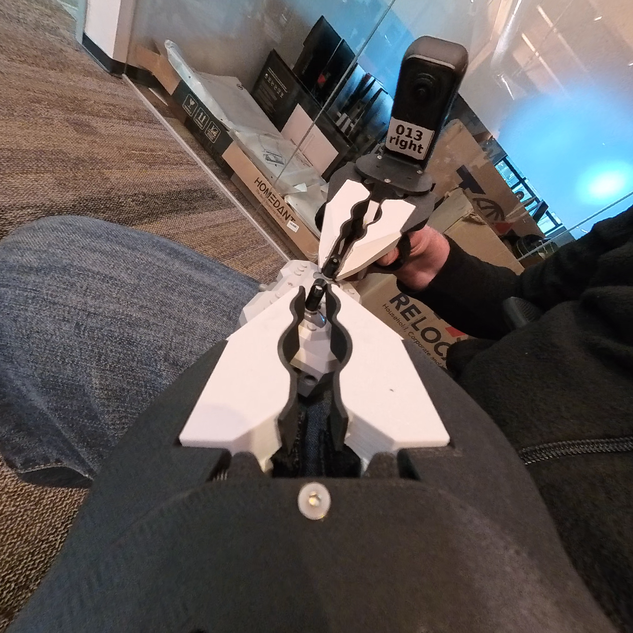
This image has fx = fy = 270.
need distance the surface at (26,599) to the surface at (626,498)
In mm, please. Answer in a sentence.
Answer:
I get 800 mm.
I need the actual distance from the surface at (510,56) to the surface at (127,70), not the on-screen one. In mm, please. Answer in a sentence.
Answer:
That's roughly 1724 mm.
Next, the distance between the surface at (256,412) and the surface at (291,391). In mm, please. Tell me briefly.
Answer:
Close to 11 mm.
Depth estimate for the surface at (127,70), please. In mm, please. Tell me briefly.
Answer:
Around 1310 mm.
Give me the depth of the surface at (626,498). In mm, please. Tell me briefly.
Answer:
Roughly 106 mm.
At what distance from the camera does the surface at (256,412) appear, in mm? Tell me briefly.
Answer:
About 69 mm.
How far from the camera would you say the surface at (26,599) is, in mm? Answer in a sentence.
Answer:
It's roughly 442 mm from the lens.
